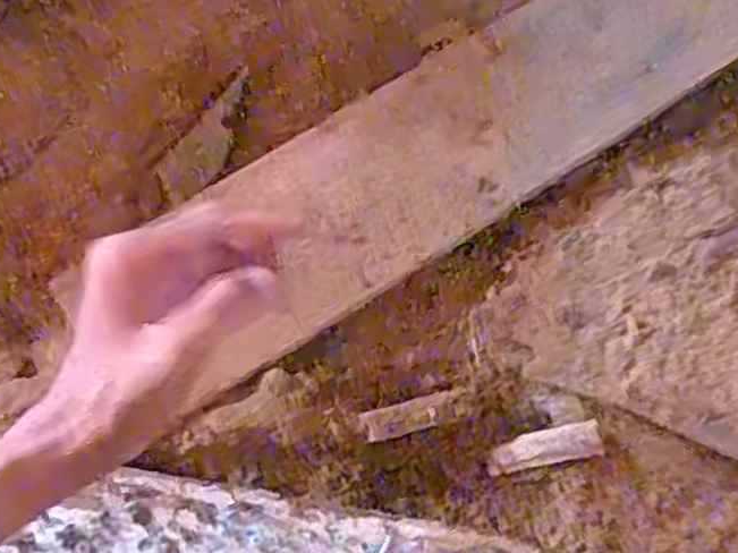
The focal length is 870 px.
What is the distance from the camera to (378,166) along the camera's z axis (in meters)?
0.554

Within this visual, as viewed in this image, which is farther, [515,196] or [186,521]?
[515,196]

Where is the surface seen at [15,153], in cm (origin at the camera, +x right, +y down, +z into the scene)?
(-23.3, -8.1, 56.9)

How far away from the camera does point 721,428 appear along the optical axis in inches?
20.63

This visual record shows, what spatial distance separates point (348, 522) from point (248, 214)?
0.627 ft

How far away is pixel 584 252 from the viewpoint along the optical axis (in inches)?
22.40

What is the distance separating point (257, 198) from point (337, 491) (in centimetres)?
18.4

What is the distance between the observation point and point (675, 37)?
62.1 centimetres

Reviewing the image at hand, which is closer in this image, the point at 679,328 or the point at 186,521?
the point at 186,521

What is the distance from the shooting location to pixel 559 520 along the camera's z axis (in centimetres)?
54.5

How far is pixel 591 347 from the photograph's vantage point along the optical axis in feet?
1.793

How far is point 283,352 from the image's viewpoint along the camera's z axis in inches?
20.93

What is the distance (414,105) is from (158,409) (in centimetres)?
24.8

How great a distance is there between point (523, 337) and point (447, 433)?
0.077 metres

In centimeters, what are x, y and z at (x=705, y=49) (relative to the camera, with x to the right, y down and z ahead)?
(23.8, -16.1, 62.4)

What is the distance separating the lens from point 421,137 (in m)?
0.563

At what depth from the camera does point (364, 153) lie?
552 millimetres

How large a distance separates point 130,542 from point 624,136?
15.98 inches

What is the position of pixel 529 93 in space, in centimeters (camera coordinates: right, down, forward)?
(10.8, -12.3, 58.7)

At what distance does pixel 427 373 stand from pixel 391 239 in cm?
8.7

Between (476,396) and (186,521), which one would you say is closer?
(186,521)
